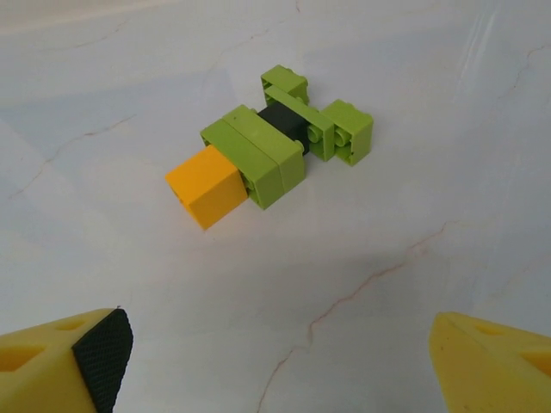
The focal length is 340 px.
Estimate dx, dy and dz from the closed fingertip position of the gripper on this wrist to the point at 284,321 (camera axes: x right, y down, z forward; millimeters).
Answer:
(4, 29, 90)

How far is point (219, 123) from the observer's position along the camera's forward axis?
23.5 cm

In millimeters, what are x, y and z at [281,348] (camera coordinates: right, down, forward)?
(4, 74, 176)

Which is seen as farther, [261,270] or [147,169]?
[147,169]

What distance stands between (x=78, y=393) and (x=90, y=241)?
0.600 ft

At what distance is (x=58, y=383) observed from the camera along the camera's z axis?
6.7 centimetres

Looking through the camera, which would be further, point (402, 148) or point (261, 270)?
point (402, 148)

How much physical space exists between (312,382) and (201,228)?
0.116 meters

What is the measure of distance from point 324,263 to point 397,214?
56mm

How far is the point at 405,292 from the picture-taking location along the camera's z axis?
18.2cm

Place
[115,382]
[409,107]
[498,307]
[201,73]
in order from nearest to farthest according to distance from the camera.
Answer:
1. [115,382]
2. [498,307]
3. [409,107]
4. [201,73]

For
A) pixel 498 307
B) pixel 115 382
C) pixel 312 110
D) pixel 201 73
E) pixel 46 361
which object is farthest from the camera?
pixel 201 73

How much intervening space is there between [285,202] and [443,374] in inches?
5.96

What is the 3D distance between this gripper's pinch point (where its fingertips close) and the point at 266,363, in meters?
0.092

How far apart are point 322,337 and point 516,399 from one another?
12.0 centimetres

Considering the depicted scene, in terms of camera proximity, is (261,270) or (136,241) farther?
(136,241)

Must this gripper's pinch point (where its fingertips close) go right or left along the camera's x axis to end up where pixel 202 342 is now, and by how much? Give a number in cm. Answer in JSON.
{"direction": "left", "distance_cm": 4.0}

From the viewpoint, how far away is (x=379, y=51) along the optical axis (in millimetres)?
304

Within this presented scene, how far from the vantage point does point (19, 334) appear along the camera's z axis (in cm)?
7.6

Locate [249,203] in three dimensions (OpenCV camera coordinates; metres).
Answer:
(-0.017, -0.002, 0.232)

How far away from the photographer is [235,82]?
311mm

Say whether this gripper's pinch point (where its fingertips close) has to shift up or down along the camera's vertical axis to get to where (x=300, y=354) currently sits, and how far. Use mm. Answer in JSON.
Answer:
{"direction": "down", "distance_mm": 43}

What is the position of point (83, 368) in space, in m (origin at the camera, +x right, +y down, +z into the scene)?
(-0.042, 0.036, 0.074)

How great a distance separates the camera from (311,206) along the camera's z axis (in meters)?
0.223

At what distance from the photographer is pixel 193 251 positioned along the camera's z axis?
0.217 m

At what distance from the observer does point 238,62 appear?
329mm

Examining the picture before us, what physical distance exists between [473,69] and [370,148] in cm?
12.4
